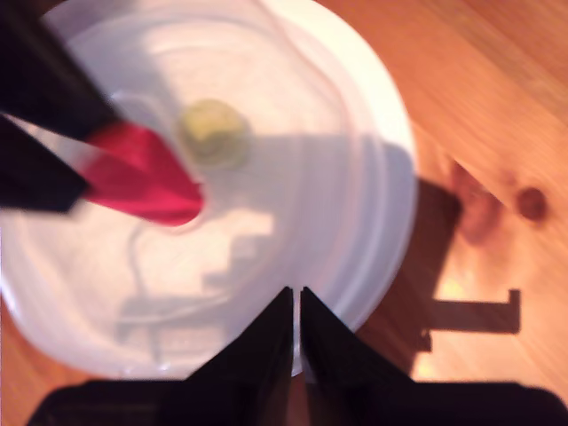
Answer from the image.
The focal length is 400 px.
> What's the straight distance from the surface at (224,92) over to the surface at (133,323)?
12.7 cm.
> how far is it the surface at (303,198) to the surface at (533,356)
12.8 cm.
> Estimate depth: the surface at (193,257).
20.5 cm.
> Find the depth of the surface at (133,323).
20.4 cm.
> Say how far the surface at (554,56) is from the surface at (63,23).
25.2 cm.
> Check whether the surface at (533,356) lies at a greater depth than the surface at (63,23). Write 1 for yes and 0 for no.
0
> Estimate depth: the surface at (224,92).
21.2 cm.
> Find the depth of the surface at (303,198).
20.1 cm.
